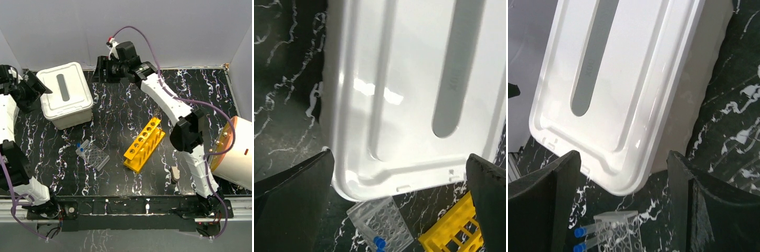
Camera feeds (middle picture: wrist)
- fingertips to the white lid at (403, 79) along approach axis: 7 centimetres
